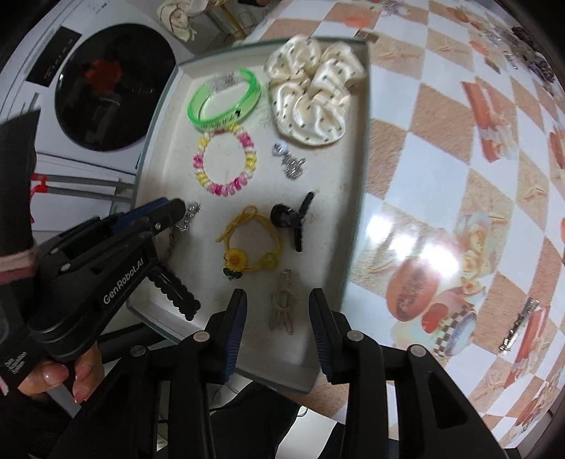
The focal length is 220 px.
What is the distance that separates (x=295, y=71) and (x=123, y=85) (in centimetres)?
73.6

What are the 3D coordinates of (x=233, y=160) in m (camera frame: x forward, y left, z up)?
(0.180, 0.038, 0.071)

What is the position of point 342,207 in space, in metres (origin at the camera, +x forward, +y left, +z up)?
(0.155, -0.048, 0.024)

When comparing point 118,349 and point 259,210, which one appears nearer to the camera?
point 259,210

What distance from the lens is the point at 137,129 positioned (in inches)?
24.23

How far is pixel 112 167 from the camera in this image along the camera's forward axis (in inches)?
24.35

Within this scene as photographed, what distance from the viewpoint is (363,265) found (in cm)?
15.4

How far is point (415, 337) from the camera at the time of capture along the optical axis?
5.42 inches

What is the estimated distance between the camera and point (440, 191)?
0.132m

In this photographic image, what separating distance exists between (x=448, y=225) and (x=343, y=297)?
0.104 metres

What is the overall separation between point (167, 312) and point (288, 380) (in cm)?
15.1

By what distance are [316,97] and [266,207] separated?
3.76 inches

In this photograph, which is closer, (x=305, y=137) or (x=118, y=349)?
(x=305, y=137)

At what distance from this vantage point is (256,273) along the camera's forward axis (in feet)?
0.576

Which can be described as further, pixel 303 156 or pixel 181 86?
pixel 181 86

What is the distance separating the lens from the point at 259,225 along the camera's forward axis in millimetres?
173

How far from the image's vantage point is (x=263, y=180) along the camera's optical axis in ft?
0.562
